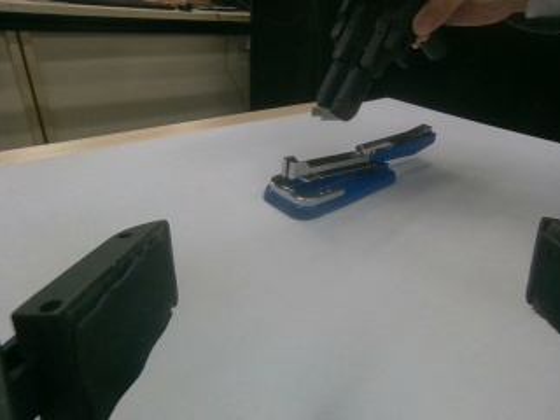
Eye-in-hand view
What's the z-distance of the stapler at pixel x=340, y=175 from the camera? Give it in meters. The depth is 0.330 meters.
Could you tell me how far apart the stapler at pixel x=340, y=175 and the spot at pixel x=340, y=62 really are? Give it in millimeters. I get 98 millimeters.
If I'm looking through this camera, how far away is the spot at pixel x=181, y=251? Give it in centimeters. It's roughly 25.5 centimeters from the lens.
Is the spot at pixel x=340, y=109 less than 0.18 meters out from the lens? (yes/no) No.
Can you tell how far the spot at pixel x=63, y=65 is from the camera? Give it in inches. 53.7 inches or so.
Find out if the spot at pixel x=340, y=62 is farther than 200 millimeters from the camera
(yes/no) Yes.
